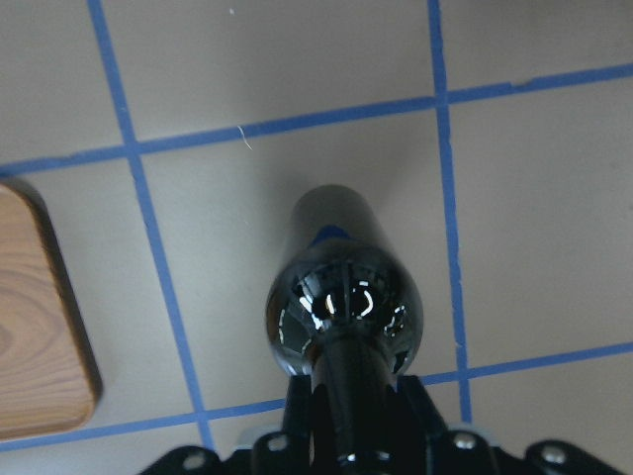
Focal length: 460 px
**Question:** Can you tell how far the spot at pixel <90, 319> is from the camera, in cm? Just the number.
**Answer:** 39

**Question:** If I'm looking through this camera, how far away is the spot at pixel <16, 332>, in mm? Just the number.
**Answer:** 386

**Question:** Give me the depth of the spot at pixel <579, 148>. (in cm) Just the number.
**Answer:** 37

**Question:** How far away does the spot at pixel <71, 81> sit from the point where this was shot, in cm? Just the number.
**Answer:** 34

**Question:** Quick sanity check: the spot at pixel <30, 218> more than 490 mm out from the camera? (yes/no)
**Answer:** No

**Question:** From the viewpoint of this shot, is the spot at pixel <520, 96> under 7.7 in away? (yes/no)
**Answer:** No

